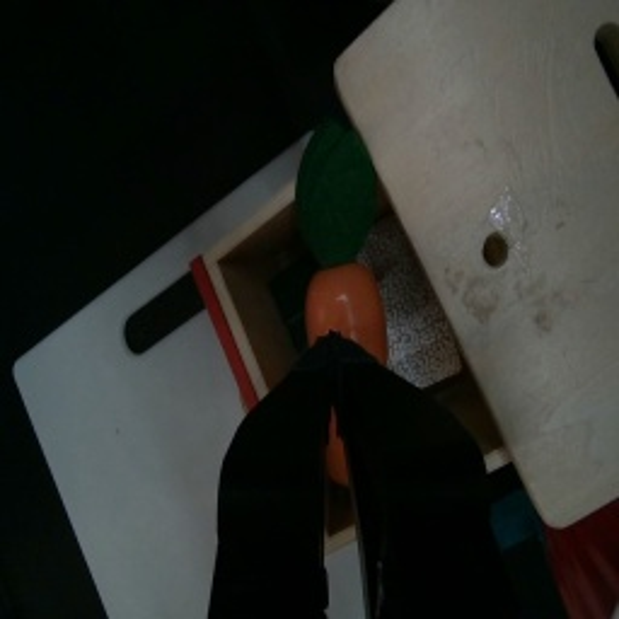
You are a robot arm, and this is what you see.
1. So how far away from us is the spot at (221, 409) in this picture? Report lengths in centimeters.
26cm
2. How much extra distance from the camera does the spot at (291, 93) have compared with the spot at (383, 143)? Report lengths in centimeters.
11cm
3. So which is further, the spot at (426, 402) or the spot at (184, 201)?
the spot at (184, 201)
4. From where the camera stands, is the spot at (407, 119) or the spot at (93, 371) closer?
the spot at (407, 119)
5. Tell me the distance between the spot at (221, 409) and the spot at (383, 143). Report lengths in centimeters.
18cm
